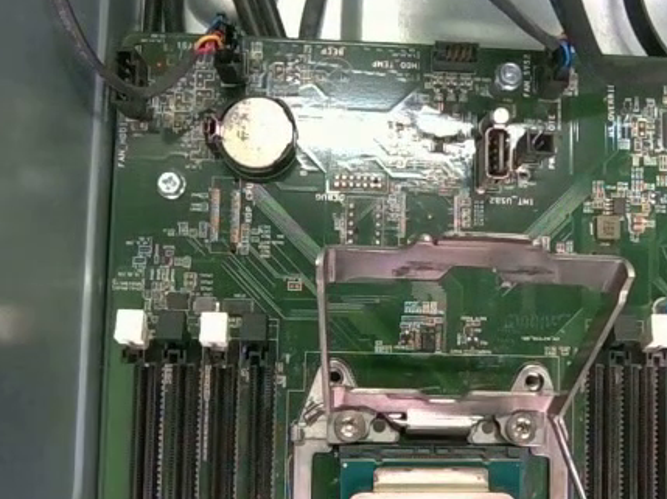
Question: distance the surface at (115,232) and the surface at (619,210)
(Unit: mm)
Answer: Around 142 millimeters, point to point.

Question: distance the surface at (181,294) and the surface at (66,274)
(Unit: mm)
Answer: Around 29 millimeters, point to point.

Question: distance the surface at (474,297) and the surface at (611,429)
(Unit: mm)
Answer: Around 53 millimeters, point to point.

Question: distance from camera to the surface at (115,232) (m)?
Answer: The depth is 0.18 meters.

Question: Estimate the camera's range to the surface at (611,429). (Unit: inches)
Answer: Roughly 6 inches.

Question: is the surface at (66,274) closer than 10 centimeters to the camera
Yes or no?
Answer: No.

